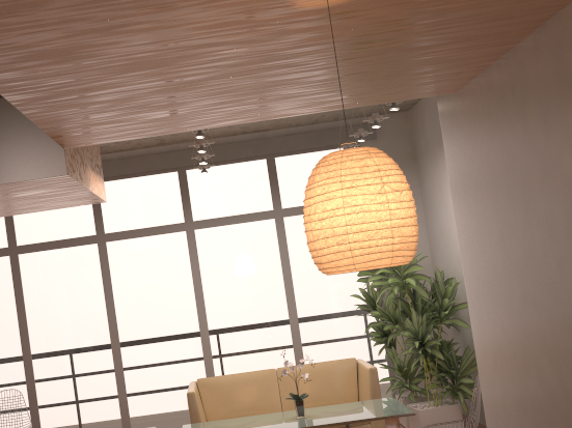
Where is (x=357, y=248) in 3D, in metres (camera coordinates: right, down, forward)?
(0.25, 0.12, 3.24)

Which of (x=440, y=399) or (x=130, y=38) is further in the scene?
(x=440, y=399)

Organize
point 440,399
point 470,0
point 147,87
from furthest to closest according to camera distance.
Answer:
point 440,399 > point 147,87 > point 470,0

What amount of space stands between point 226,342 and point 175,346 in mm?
578

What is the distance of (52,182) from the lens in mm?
6217

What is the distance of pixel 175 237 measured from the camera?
34.0 feet

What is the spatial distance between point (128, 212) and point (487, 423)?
17.1ft

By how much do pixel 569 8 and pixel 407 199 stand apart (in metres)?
1.49

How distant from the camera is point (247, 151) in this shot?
10444 mm

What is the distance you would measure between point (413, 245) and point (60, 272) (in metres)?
7.54

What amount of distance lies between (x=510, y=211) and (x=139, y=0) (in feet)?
9.67

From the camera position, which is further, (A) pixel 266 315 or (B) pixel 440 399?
(A) pixel 266 315

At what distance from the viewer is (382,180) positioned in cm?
328

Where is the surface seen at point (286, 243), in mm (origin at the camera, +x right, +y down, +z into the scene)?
(-7, 331, 10440)

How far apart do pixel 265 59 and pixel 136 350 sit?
6.51 metres

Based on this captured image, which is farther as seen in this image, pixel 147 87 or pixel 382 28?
pixel 147 87

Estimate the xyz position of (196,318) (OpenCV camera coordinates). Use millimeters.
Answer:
(-1012, 1189, 10312)

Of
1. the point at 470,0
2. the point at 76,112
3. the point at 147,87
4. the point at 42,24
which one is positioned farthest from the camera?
the point at 76,112

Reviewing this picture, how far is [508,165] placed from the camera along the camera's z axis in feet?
17.5

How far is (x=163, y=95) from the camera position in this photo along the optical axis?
478 centimetres

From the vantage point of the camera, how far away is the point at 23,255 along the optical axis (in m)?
10.2

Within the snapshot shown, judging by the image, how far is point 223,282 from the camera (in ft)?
34.0

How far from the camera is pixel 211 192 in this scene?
1042cm
